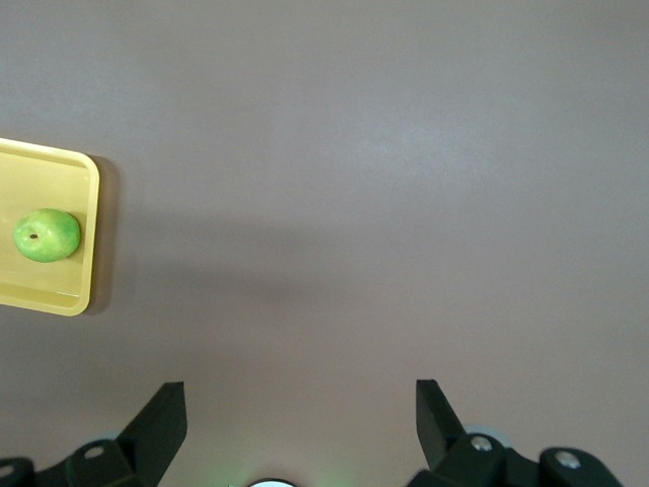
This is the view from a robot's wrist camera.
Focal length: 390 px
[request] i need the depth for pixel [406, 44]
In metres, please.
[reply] Around 0.571 metres.
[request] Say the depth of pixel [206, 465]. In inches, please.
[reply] It's 27.6 inches away.
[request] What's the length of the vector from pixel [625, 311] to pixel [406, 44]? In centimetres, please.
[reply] approx 54.3 centimetres
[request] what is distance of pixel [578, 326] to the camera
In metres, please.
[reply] Looks like 0.630 metres.
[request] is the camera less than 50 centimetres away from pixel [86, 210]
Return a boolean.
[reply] False
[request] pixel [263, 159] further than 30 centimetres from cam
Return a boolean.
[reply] True
